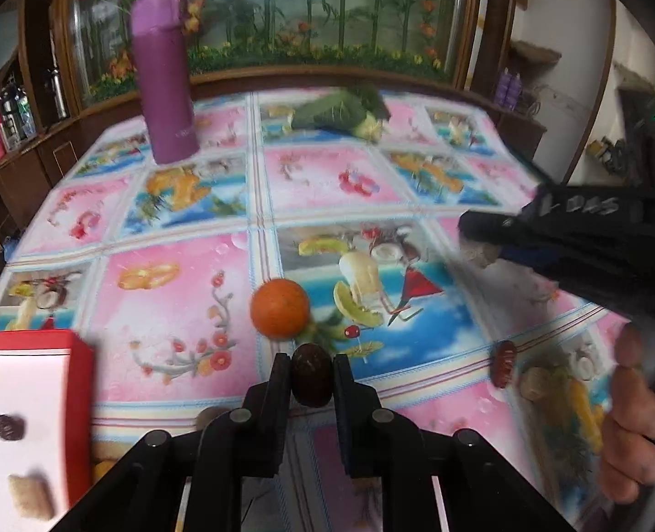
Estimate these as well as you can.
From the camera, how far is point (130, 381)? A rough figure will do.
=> 13 cm
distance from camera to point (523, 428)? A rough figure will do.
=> 12 cm
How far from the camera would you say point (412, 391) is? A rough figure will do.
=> 14 cm
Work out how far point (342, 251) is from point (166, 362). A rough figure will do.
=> 14 cm
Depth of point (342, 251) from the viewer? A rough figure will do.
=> 21 cm
